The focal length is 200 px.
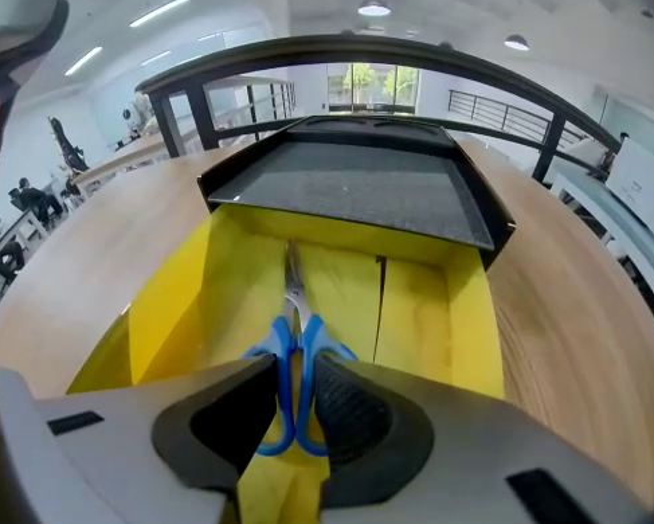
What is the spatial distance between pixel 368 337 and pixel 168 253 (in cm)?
21.8

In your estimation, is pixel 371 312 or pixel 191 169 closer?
pixel 371 312

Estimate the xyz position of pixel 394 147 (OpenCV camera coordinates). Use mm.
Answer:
(75, -123, 201)

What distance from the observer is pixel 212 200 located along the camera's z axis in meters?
0.134

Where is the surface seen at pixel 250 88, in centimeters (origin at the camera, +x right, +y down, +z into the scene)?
(-57.3, -140.7, 125.0)

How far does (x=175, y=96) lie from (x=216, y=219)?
66.4 centimetres

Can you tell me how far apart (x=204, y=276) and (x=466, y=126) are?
85.5 centimetres

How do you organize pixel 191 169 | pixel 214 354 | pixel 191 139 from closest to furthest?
pixel 214 354
pixel 191 169
pixel 191 139

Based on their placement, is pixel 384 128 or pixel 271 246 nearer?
pixel 271 246

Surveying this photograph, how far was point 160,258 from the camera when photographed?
179 millimetres

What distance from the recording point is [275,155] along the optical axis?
0.628 ft

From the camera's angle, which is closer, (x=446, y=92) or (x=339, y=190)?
(x=339, y=190)

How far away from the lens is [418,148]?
7.58 inches

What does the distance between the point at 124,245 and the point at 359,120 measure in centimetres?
37.0

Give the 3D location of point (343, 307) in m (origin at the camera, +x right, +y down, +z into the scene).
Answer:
(0.011, 0.031, 0.139)

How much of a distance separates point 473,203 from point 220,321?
0.200m

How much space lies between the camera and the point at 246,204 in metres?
0.130

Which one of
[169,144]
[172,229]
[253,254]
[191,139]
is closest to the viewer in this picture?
[253,254]

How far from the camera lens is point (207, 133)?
50.0 cm

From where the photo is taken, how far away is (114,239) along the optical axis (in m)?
0.204

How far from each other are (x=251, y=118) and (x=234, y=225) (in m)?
1.821

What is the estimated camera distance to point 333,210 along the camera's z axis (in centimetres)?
13.2

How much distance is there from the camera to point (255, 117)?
1.454 metres
